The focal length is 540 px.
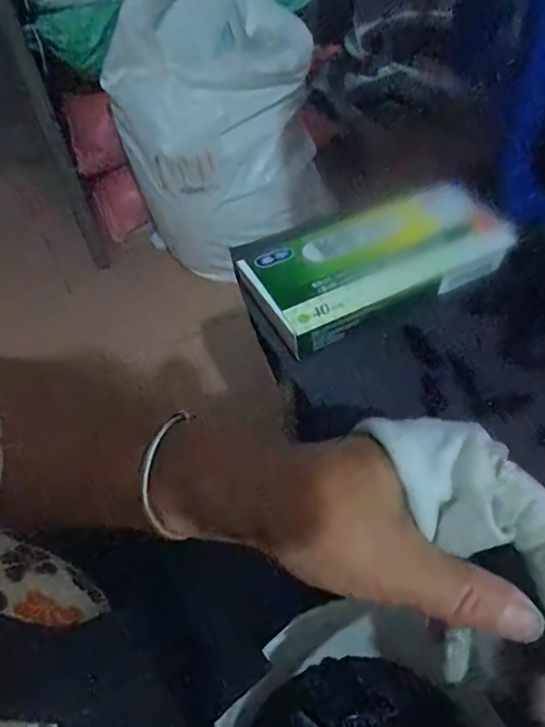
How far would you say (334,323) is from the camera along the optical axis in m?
0.342

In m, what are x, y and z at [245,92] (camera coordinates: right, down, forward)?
(-0.046, -0.470, 0.937)

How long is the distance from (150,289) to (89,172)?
0.922 feet

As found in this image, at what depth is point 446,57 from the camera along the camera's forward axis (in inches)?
59.32

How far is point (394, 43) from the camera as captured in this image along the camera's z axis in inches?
56.36

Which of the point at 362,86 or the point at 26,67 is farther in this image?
the point at 362,86

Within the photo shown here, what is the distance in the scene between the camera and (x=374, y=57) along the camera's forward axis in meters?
1.449

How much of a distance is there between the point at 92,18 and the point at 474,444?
109.6 centimetres

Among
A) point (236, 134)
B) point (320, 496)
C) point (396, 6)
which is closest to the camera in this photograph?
point (320, 496)

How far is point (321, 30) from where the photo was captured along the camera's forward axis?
1.319 m

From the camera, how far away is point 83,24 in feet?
3.221

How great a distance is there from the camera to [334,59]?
4.581 ft

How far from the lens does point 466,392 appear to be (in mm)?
333

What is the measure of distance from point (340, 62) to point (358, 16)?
113 mm

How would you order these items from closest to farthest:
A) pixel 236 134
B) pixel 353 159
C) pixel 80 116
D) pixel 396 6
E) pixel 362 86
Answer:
pixel 236 134
pixel 80 116
pixel 396 6
pixel 362 86
pixel 353 159

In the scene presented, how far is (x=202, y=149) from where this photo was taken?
956 millimetres

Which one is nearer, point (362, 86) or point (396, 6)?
point (396, 6)

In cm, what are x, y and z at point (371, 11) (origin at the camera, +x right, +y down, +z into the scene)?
(24.4, -86.7, 133.2)

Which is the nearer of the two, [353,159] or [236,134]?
[236,134]

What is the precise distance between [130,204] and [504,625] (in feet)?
3.992

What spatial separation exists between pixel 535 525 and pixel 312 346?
0.590 ft

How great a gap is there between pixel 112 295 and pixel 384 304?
89.8 centimetres

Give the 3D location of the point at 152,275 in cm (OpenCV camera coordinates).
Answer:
(-26.0, -19.1, 116.9)
